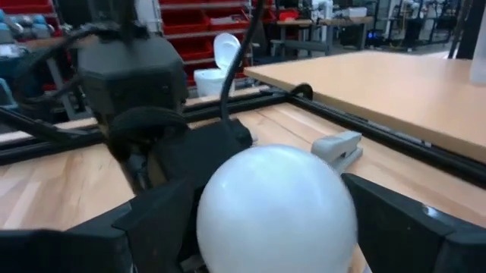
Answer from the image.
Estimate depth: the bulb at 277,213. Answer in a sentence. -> The bulb at 277,213 has a depth from the camera of 8.3 cm.
